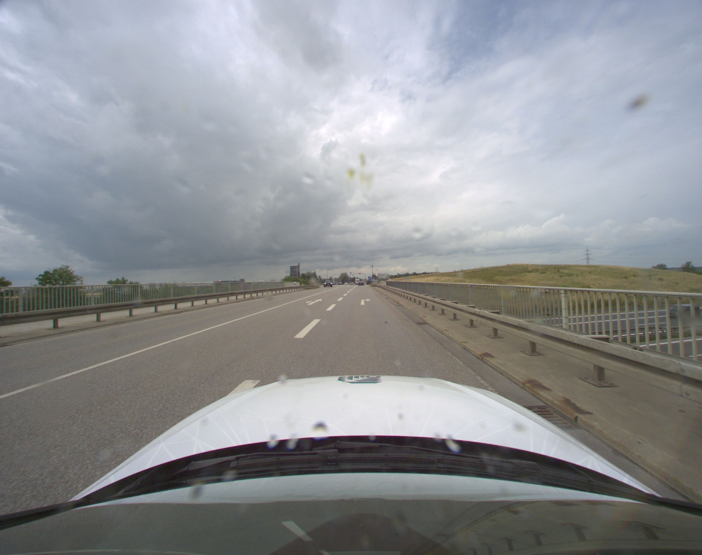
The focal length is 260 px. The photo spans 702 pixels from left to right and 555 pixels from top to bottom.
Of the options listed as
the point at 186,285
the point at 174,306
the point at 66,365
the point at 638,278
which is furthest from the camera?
the point at 638,278

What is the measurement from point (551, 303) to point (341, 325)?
5705 millimetres

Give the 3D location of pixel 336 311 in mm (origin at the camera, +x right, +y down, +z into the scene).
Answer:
(-946, 1708, 12841)

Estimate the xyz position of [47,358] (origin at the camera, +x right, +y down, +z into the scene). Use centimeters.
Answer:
(-643, 170, 548)

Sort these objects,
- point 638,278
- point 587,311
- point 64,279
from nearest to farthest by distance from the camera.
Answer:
point 587,311, point 64,279, point 638,278

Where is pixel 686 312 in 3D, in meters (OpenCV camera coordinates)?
(4.00, 0.44, 3.18)

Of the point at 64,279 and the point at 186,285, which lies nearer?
the point at 186,285

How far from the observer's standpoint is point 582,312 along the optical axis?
15.6ft

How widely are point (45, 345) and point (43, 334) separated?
6.61ft

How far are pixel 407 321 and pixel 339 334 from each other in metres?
3.09

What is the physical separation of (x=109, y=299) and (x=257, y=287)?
1819 centimetres

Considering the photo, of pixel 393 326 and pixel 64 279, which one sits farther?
pixel 64 279

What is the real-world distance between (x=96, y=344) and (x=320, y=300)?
14.4m

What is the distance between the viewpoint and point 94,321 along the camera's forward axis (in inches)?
411

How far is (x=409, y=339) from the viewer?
21.6ft

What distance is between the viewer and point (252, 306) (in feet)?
52.3

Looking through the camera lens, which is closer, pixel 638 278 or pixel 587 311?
pixel 587 311

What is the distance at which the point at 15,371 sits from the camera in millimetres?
4633

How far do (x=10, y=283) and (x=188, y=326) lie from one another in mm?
49289

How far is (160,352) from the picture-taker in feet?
18.6

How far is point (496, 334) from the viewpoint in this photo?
6324 mm

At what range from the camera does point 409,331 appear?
25.4 feet

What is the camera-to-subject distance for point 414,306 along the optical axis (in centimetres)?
1337
